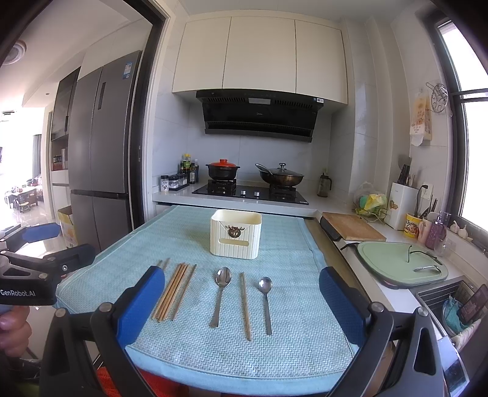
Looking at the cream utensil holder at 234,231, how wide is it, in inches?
approximately 6.1 in
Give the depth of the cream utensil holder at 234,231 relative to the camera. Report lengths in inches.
approximately 22.5 in
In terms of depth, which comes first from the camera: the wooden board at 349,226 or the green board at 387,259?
the green board
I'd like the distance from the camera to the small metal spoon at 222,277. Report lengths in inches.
approximately 18.6 in
